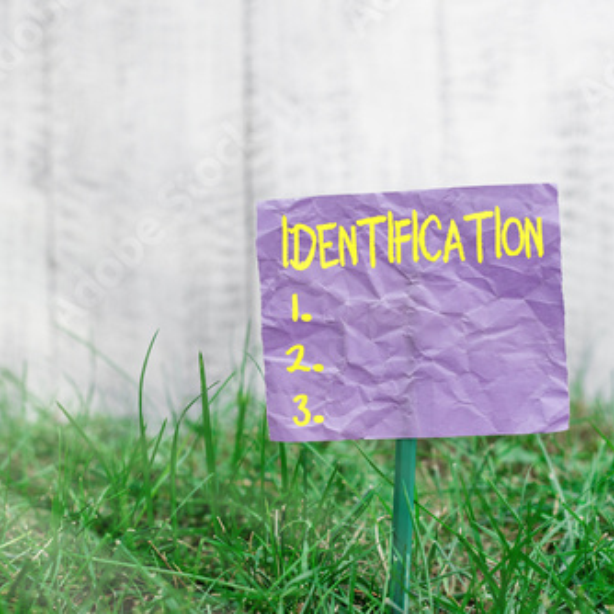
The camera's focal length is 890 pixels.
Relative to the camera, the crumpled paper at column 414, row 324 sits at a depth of 41.5 cm.
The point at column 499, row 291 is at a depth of 41.9 cm.
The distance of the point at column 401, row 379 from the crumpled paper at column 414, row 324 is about 2.6 cm.
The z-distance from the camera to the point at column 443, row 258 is 41.9 cm.
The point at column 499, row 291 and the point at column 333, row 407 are 9.5 cm apart.
